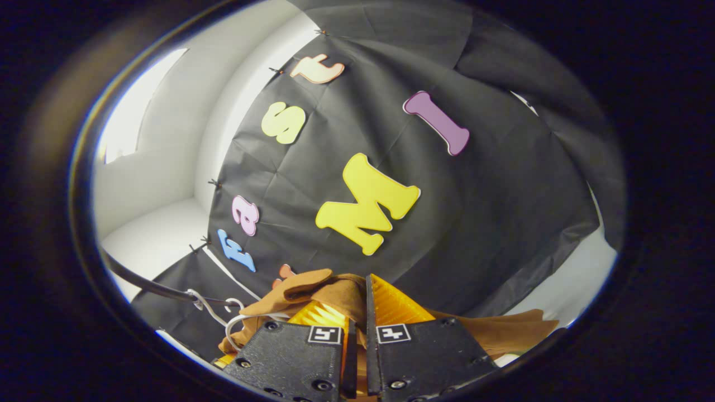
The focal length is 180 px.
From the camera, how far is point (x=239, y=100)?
about 73.2 cm
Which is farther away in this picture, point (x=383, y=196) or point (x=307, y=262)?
point (x=307, y=262)
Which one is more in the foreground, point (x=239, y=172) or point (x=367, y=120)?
point (x=367, y=120)
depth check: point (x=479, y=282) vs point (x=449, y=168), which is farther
point (x=479, y=282)
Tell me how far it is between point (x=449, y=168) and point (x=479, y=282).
about 70.4 cm
